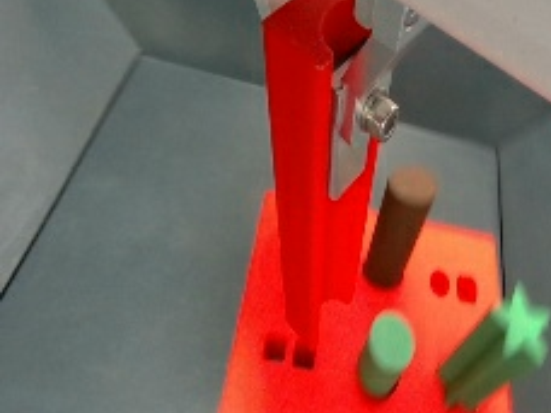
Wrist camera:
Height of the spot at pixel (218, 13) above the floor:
7 cm.
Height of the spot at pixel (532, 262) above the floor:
3 cm.
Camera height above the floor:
36 cm.
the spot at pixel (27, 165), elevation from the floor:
3 cm.
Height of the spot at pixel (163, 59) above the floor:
0 cm.
